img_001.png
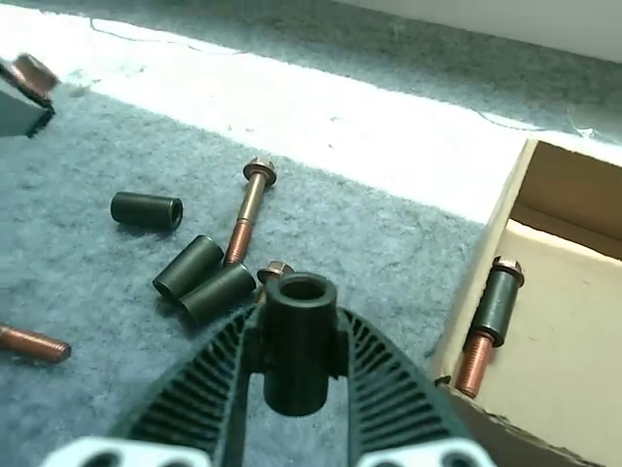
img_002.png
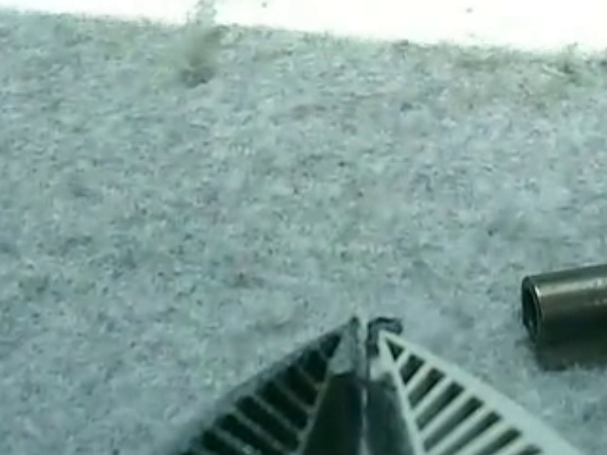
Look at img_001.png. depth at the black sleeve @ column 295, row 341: 113 millimeters.
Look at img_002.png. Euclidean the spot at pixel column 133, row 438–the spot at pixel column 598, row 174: 147 millimeters.
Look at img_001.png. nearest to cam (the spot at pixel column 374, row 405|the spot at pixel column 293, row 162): The spot at pixel column 374, row 405.
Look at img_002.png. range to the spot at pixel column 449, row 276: 228 millimeters.
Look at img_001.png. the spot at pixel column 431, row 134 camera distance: 314 millimeters.
